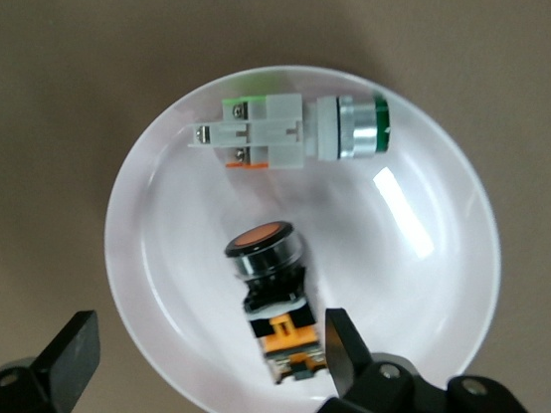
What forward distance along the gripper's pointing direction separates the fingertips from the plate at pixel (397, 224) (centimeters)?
Something like 2.1 centimeters.
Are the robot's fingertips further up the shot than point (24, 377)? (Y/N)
Y.
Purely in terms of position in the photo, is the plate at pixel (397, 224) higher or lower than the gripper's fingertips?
The plate at pixel (397, 224) is higher in the photo.
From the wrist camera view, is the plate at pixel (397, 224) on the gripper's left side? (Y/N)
N.
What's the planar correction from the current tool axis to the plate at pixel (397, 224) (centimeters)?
Move the gripper 8.7 centimeters to the right and 3.4 centimeters up.
